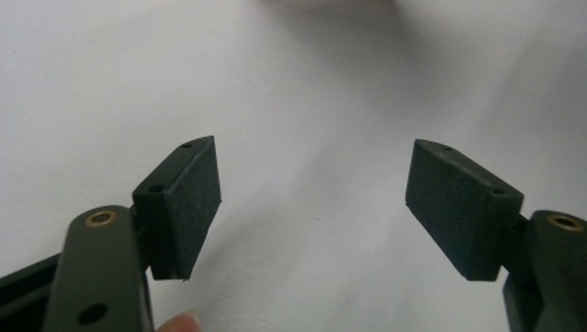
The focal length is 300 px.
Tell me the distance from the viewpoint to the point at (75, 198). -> Roughly 12.2 centimetres.
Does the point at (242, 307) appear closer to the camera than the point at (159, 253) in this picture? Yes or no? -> No.
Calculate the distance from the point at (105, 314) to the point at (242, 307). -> Roughly 7.0 centimetres.
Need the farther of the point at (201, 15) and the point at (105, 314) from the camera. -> The point at (201, 15).
